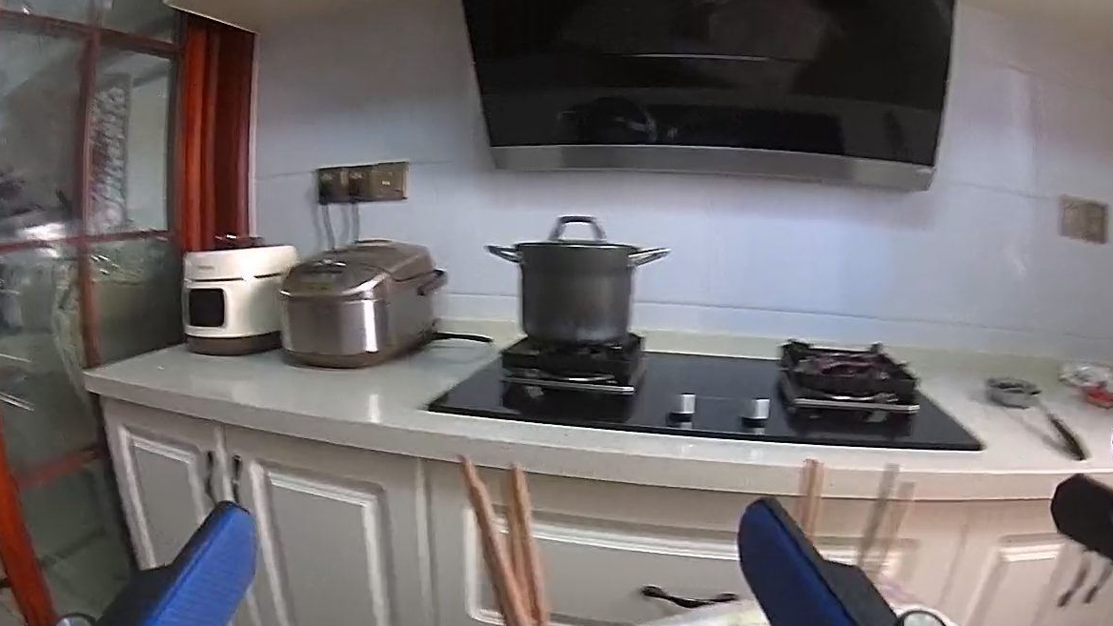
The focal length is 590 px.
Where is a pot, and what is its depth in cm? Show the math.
Pixel: (576, 285)
Edges: (487, 248), (630, 306)
Size in the image = sqrt((630 - 487)^2 + (306 - 248)^2) = 154 px
True size ≈ 25.0 cm
Depth = focal length * true size / size in the image = 590 * 25.0 / 154 = 95.8 cm
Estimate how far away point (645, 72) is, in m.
0.954
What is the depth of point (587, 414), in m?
0.784
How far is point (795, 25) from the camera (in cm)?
80.5
